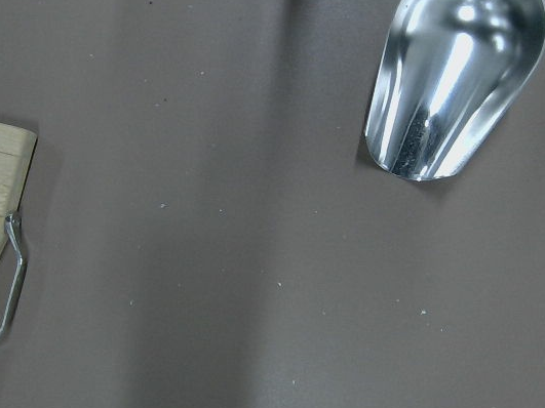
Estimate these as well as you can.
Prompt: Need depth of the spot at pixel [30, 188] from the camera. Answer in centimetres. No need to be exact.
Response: roughly 35 cm

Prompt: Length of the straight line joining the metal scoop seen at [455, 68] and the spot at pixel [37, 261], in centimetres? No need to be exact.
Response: roughly 33 cm

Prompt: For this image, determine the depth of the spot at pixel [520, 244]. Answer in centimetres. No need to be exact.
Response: roughly 34 cm

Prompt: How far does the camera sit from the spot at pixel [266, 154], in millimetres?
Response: roughly 351 mm

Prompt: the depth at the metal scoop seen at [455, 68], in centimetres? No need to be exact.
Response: roughly 33 cm

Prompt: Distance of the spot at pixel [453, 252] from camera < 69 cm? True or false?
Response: true

